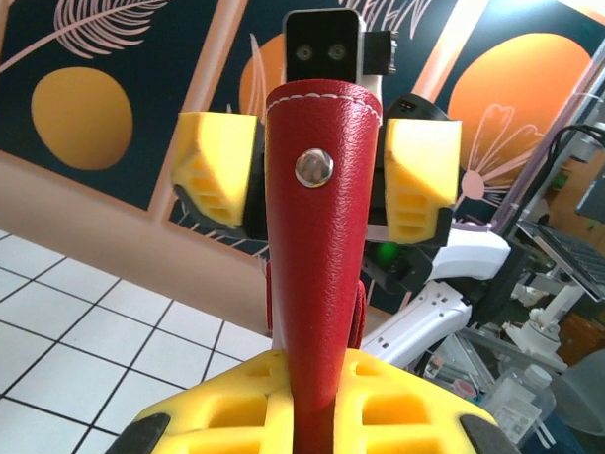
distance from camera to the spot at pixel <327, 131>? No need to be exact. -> 7 centimetres
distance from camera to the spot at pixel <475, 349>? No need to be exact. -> 115 centimetres
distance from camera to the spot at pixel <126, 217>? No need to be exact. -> 74 centimetres
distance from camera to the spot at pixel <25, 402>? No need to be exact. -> 43 centimetres
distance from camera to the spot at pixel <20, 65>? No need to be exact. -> 66 centimetres
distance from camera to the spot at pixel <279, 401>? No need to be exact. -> 7 centimetres
